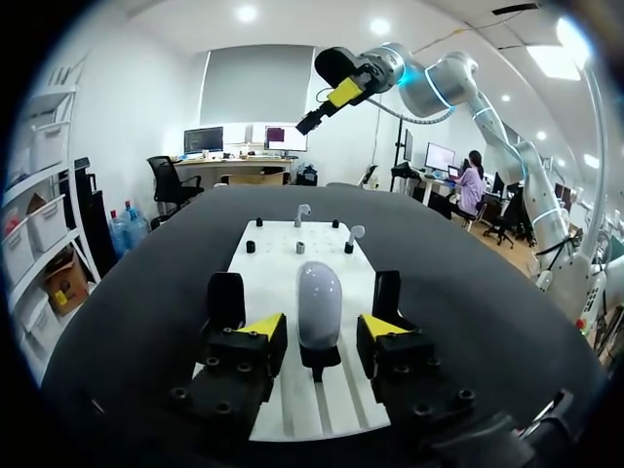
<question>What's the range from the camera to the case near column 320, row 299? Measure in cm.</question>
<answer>roughly 9.8 cm</answer>
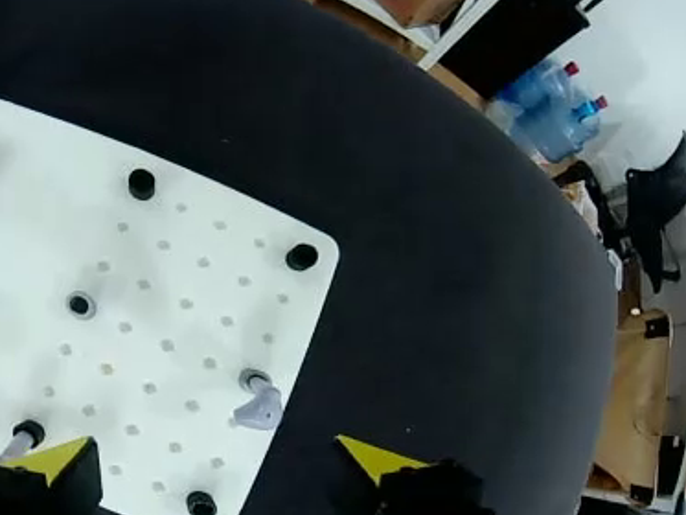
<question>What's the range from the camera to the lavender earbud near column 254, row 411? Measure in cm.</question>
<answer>roughly 12.6 cm</answer>
